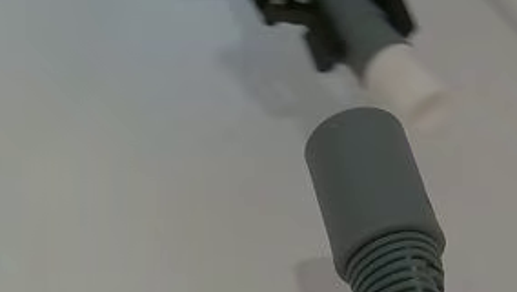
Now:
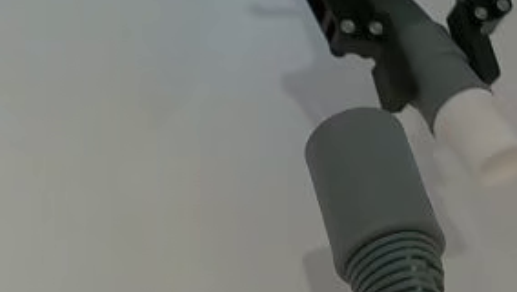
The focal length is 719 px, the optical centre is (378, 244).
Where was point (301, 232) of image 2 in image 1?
[215, 219]
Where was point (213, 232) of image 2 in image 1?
[124, 222]
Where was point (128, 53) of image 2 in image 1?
[36, 46]
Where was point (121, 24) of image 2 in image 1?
[28, 17]
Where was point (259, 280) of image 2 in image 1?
[171, 267]
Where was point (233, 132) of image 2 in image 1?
[146, 122]
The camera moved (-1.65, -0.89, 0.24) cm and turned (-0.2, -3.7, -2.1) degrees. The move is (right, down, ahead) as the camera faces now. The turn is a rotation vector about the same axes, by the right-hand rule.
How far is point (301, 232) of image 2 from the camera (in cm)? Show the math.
Match in image 1: (215, 219)
Lens distortion: small
Without the rotation = (215, 219) rotated by (0.2, 3.7, 2.1) degrees = (264, 212)
Parallax in x = 264 − 301 = -37 px
Pixels from centre = 264 − 378 = -114 px
Depth = (focal length × move right − pixels from centre × move ahead) ÷ parallax = (719 × (-1.65) − (-114) × 0.24) ÷ (-37) = (-1186.35 − (-27.36)) ÷ (-37) = -1158.99 ÷ (-37) = 31.3 cm
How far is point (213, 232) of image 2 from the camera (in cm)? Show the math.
Match in image 1: (124, 222)
Lens distortion: small
Without the rotation = (124, 222) rotated by (0.2, 3.7, 2.1) degrees = (176, 212)
Parallax in x = 176 − 213 = -37 px
Pixels from centre = 176 − 378 = -202 px
Depth = (focal length × move right − pixels from centre × move ahead) ÷ parallax = (719 × (-1.65) − (-202) × 0.24) ÷ (-37) = (-1186.35 − (-48.48)) ÷ (-37) = -1137.87 ÷ (-37) = 30.8 cm
